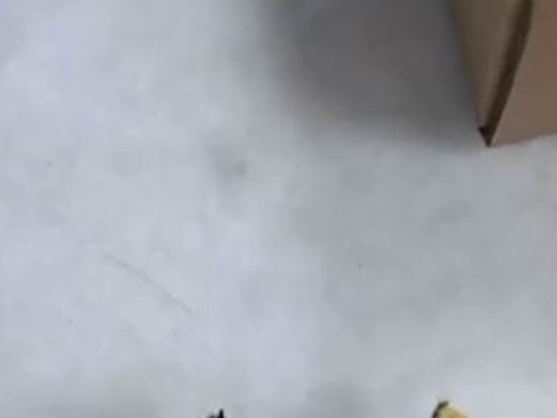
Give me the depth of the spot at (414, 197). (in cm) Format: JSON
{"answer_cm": 18.7}
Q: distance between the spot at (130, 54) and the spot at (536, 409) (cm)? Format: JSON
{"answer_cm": 11.8}
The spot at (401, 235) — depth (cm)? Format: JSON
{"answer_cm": 18.6}
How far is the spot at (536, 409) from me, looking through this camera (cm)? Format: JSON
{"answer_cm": 17.5}
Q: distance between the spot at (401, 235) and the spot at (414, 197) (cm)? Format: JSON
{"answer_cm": 0.9}
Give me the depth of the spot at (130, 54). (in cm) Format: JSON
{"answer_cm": 20.0}
